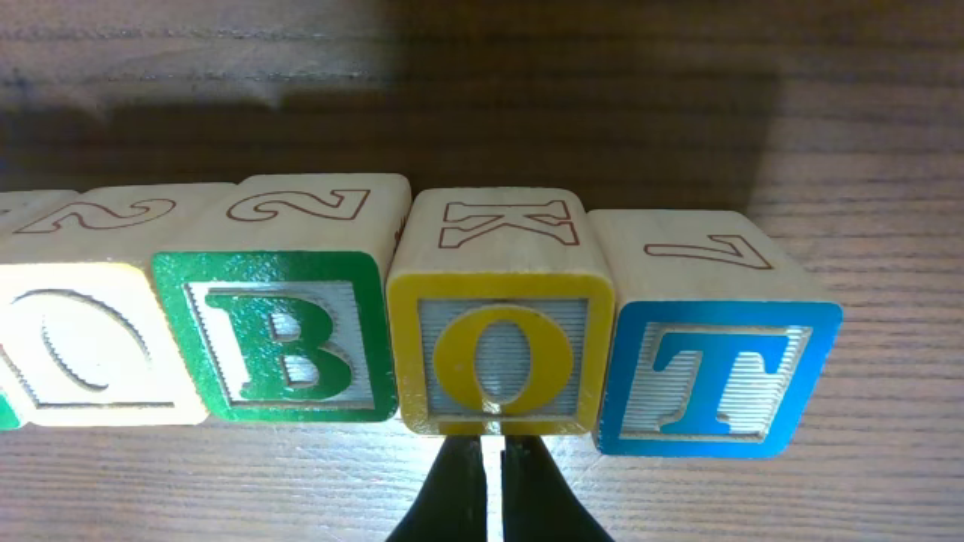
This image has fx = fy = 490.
<question>Wiping the photo from its left edge toward its right edge, which gets reached sooner, the block @ (500, 285) or the wooden cube @ (273, 273)?</question>
<answer>The wooden cube.</answer>
<question>To have a horizontal scan of the image reach the wooden cube @ (273, 273) only after the block @ (500, 285), should it begin at the right or left edge?</question>
<answer>Right.</answer>
